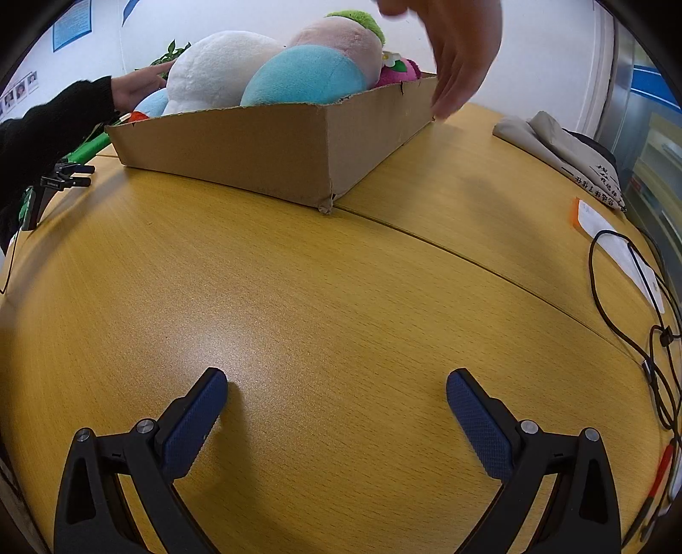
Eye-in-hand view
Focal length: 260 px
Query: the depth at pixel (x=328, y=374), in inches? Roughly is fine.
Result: Around 4 in
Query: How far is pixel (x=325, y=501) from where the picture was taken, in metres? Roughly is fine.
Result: Around 0.08 m
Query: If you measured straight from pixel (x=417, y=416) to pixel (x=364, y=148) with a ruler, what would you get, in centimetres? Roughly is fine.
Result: Around 19 cm
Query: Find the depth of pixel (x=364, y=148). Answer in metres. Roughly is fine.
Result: Around 0.18 m
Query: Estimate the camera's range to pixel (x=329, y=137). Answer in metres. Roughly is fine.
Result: Around 0.13 m
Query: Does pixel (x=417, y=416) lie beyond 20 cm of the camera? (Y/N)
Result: N
